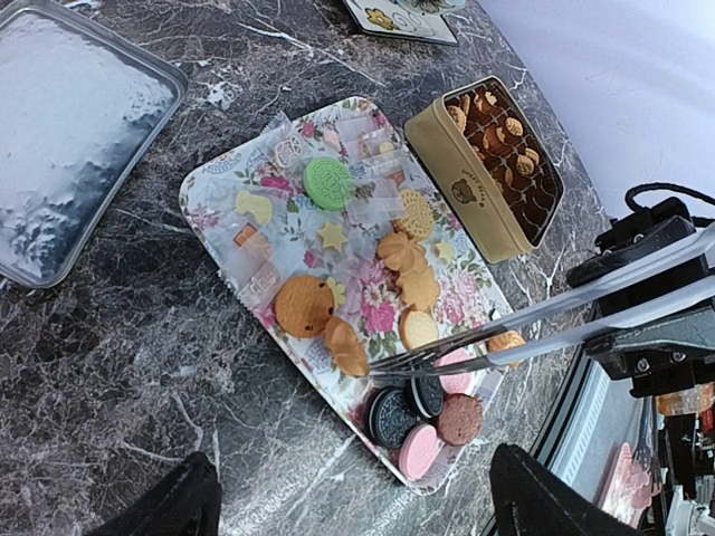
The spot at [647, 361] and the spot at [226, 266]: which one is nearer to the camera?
The spot at [647, 361].

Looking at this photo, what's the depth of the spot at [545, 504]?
6.1 cm.

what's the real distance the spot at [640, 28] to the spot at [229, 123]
83.3 cm.

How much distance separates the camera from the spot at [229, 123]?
26.7 cm.

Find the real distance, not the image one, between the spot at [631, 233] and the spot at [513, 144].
28.4 cm.

